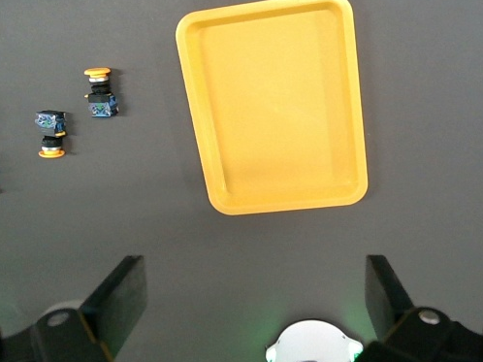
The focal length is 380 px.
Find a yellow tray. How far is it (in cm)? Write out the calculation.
Pixel: (275, 101)
Edge pixels: (262, 1), (284, 210)
Span in pixels = √((284 - 262)² + (210 - 1)²) = 210 px
Physical span ≈ 33.5 cm
Depth = focal length · physical span / span in pixels = 380 · 33.5 / 210 = 60.6 cm
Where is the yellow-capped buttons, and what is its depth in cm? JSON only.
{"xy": [50, 136], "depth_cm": 64.7}
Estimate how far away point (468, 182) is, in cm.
61.6
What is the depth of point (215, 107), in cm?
62.1
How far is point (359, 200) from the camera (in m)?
0.618
